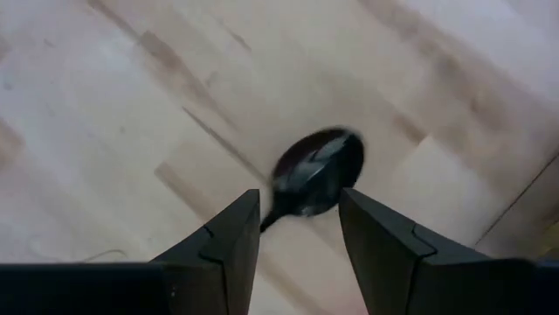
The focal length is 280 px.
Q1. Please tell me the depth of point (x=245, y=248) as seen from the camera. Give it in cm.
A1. Roughly 7.7 cm.

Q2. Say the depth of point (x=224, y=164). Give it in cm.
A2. The depth is 18.2 cm.

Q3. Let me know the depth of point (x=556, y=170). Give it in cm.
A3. 16.4 cm.

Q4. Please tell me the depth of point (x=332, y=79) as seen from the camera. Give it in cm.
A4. Its depth is about 17.5 cm.

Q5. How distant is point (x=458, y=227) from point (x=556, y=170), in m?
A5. Roughly 0.063 m in a straight line.

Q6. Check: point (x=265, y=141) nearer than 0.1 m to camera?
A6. Nope

